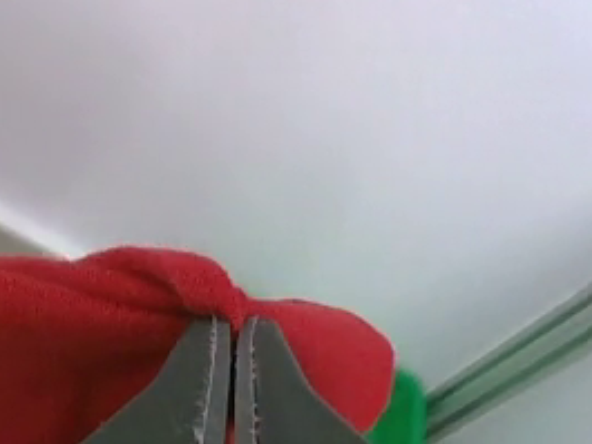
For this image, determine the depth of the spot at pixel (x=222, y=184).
Depth: 0.666 m.
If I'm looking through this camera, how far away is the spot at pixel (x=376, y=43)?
That's 0.557 m.
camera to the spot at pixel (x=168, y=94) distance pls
0.617 m from the camera.
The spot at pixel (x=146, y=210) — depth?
Approximately 0.703 m.
